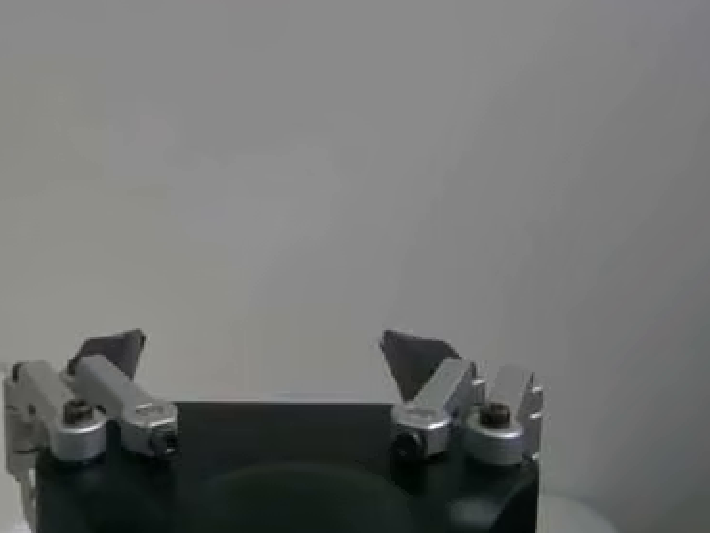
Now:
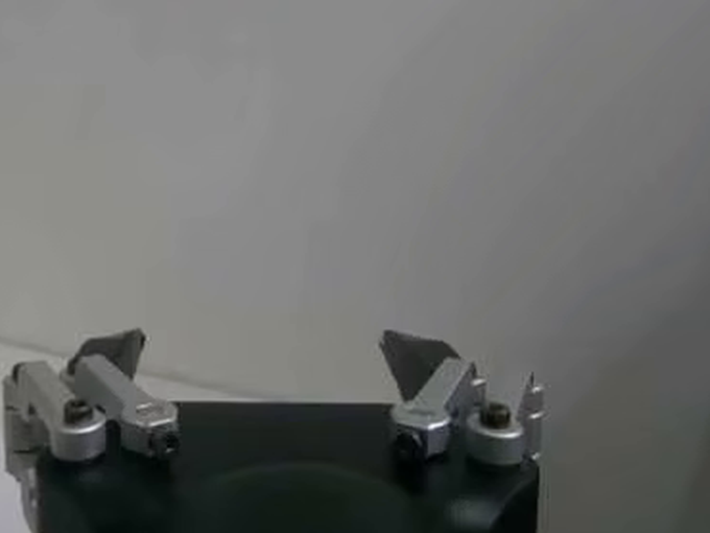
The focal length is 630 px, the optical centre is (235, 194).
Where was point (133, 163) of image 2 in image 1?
[229, 213]
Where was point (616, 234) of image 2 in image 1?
out of view
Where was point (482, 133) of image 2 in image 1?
[598, 174]
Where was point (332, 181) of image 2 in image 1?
[437, 227]
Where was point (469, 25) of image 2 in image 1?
[580, 63]
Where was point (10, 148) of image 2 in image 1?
[106, 200]
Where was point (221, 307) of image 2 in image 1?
[322, 358]
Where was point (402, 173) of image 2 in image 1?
[511, 218]
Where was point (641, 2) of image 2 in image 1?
out of view
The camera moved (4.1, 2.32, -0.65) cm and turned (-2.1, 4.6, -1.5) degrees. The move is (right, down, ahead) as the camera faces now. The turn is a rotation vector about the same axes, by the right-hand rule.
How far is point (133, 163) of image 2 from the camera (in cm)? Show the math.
In image 1: (229, 213)
Lens distortion: small
Corrected for the turn = (229, 213) rotated by (2.1, -4.6, 1.5) degrees = (178, 189)
Shift in x = 178 − 133 = 45 px
Pixels from centre = 178 − 235 = -57 px
Depth = (focal length × move right − pixels from centre × move ahead) ÷ shift = (630 × 4.1 − (-57) × (-0.65)) ÷ 45 = (2583 − 37.05) ÷ 45 = 2545.95 ÷ 45 = 56.6 cm
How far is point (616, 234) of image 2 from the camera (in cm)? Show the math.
In image 1: out of view, so can't triangulate
Estimated depth ≈ 50.5 cm
